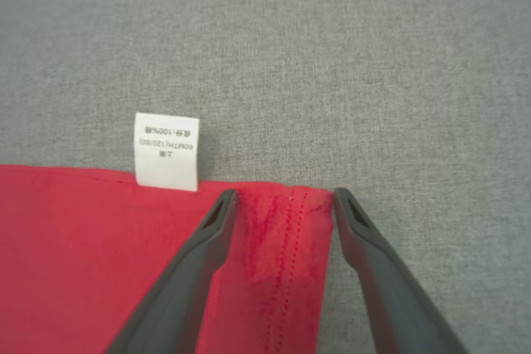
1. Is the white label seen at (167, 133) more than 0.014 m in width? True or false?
true
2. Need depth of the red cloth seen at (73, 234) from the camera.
0.12 m
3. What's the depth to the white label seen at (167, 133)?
0.10 m
